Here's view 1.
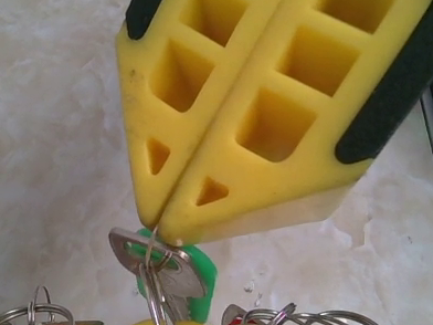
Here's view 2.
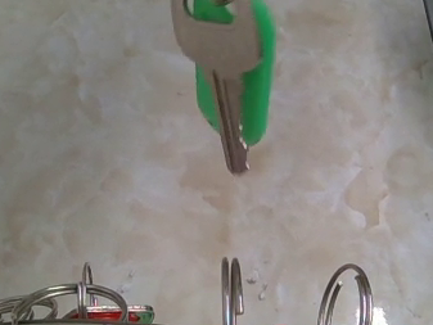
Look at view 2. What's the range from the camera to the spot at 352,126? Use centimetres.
37.3 cm
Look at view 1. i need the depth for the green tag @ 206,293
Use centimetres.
10.4 cm
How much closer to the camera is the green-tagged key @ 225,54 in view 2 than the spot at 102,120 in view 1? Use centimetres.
25.6 cm
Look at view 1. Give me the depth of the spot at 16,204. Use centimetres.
30.3 cm
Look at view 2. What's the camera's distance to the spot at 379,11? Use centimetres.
46.6 cm
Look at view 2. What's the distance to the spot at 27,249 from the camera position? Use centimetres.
28.7 cm
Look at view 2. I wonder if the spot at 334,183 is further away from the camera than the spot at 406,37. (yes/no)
no
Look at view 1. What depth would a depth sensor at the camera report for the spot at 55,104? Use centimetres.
37.4 cm
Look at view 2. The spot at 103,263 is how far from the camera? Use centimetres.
28.6 cm
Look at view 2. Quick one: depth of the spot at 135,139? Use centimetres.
34.4 cm
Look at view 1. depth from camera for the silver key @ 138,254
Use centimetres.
9.3 cm
